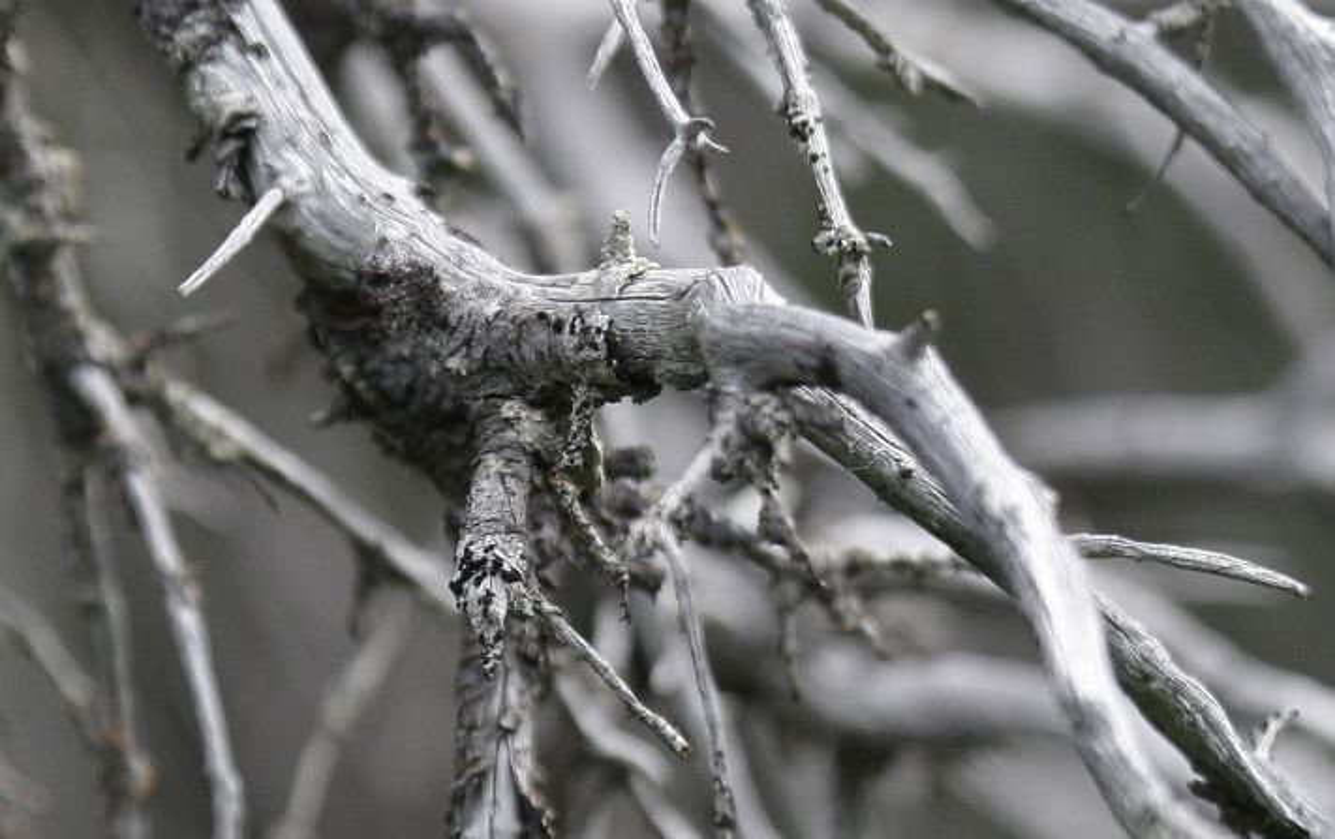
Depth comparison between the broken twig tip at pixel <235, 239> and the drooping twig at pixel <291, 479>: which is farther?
The drooping twig
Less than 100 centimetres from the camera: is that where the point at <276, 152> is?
Yes
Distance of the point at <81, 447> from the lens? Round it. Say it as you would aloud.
Ninety-five centimetres
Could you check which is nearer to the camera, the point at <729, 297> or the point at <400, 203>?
The point at <729, 297>
